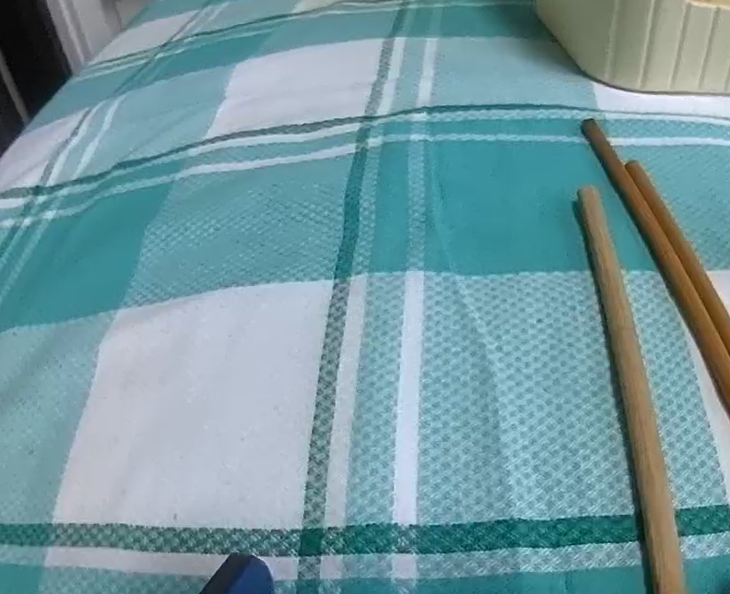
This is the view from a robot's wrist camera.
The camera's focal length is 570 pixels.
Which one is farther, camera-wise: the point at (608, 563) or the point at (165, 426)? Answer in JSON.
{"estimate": "point at (165, 426)"}
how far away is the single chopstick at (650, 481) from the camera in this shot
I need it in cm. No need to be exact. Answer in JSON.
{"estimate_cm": 11}
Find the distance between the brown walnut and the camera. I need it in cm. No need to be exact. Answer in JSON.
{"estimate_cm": null}
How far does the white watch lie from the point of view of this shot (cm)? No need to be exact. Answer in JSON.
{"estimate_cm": null}
